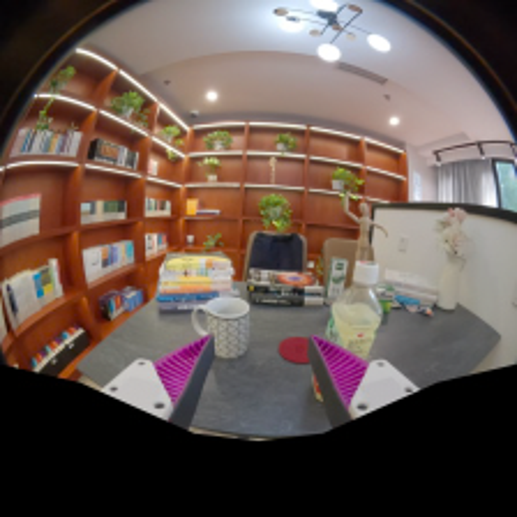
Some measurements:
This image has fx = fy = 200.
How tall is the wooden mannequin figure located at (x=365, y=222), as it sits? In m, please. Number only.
0.327
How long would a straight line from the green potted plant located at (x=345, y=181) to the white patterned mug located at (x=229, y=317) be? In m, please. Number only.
2.499
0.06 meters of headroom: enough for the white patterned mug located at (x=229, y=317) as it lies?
No.
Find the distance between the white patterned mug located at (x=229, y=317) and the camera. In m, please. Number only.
0.319
